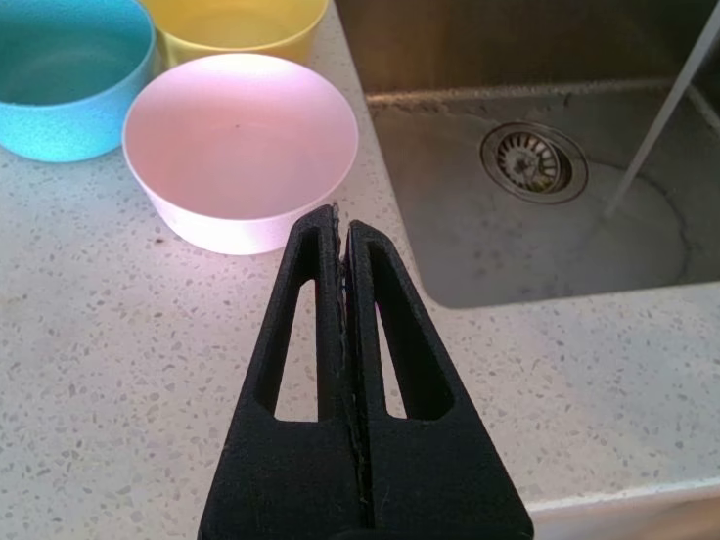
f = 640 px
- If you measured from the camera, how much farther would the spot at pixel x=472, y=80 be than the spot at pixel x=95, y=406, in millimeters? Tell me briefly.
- About 486 mm.
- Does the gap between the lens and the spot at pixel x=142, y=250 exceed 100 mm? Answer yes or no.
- yes
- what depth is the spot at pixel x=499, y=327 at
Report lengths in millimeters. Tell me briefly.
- Depth: 339 mm.
